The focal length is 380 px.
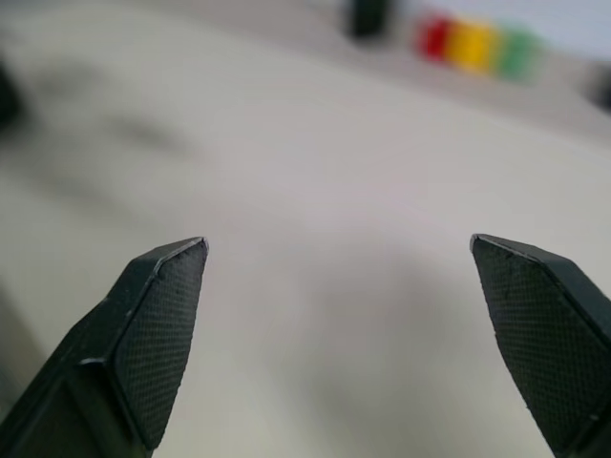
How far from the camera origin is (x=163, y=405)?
0.072 meters

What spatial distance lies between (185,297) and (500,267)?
2.88 inches

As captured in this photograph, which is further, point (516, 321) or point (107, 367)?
point (516, 321)

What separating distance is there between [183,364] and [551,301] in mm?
76

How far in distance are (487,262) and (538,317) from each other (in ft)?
0.075

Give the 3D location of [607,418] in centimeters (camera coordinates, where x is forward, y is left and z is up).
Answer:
(5.8, -4.8, -3.0)

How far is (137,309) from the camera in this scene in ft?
0.211

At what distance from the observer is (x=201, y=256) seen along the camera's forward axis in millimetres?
101

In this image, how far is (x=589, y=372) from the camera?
6.1cm

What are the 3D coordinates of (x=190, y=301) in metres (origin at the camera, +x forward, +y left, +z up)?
(0.089, 0.026, -0.018)

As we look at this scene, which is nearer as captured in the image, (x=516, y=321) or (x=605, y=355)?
(x=605, y=355)

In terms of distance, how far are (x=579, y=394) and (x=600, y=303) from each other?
0.052 feet

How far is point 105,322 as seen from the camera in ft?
0.202

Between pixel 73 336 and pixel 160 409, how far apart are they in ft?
0.074

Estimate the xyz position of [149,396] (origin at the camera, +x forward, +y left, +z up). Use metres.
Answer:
(0.067, 0.027, -0.030)

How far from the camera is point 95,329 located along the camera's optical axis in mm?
61

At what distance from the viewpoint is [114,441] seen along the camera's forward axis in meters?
0.061

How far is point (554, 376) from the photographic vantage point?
6.8cm

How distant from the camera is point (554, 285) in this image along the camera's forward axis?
0.069 meters

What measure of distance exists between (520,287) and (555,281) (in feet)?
0.034
